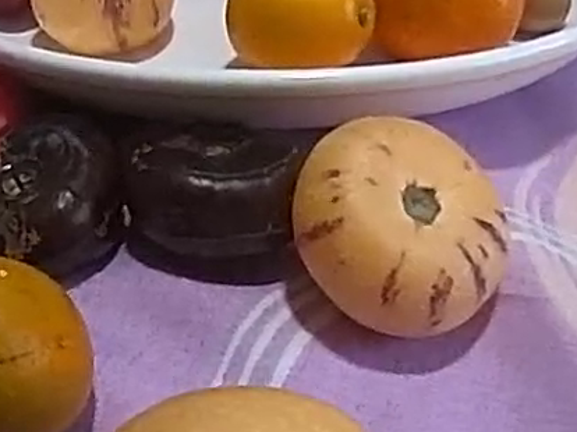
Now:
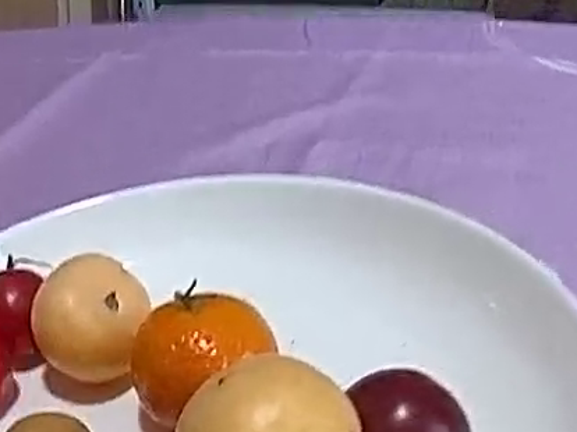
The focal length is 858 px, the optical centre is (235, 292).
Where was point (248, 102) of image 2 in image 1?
out of view
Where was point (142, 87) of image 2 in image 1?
out of view
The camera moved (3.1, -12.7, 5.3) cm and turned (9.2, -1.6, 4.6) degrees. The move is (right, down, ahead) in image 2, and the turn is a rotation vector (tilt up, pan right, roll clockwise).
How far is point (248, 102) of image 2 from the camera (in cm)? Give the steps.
In image 1: out of view, so can't triangulate
Estimated depth ≈ 50.0 cm
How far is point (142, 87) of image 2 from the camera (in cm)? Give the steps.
In image 1: out of view, so can't triangulate
Estimated depth ≈ 54.2 cm
